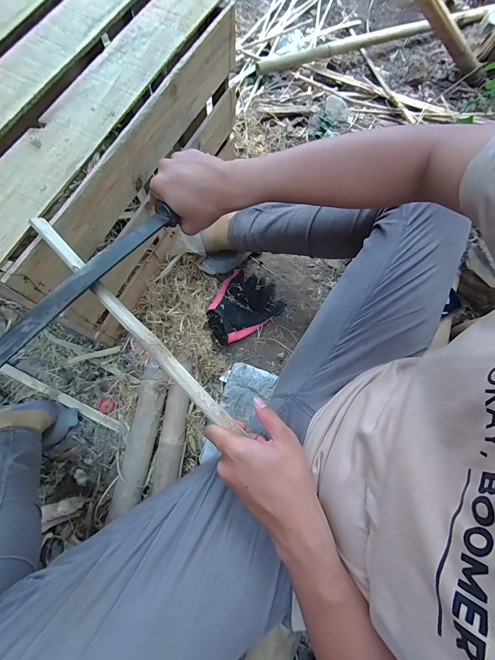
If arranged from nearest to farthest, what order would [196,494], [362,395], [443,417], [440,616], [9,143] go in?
[440,616]
[443,417]
[196,494]
[362,395]
[9,143]

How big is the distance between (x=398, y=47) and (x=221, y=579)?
1.460 meters

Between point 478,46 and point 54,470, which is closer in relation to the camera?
point 54,470

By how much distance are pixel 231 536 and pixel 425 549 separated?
0.596 feet

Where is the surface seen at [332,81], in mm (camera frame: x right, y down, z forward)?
(268, -784, 916)

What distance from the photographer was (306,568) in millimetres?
253

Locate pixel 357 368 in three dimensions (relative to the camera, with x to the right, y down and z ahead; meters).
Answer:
(0.151, 0.053, 0.397)

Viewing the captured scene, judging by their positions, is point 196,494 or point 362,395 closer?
point 196,494

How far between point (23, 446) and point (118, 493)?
0.604 feet

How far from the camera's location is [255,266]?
0.739m

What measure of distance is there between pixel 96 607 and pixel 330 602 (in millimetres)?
192

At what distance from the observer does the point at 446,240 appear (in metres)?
0.432

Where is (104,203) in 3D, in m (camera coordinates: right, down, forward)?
(-0.213, -0.188, 0.432)

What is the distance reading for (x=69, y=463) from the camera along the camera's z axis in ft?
1.980

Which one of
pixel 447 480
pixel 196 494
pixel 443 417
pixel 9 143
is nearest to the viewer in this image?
pixel 447 480

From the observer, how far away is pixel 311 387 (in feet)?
1.256

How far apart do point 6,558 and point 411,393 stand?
0.469 metres

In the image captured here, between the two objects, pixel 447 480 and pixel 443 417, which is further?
pixel 443 417

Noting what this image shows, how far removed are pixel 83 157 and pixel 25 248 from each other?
0.146 m

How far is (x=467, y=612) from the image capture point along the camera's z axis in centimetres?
16.3

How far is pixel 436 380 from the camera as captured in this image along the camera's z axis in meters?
0.264

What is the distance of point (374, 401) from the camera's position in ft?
1.061

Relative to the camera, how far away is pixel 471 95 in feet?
2.937
